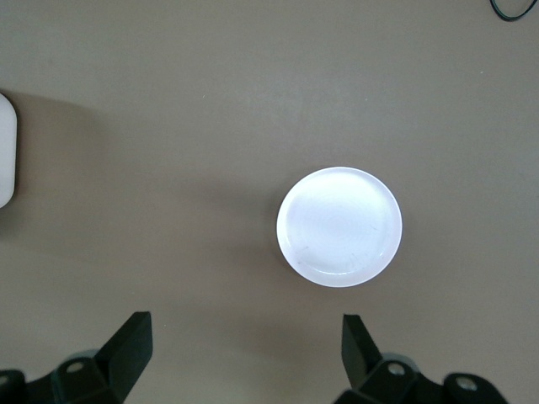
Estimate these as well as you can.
the plate at (339, 220) real width ... 19 centimeters.
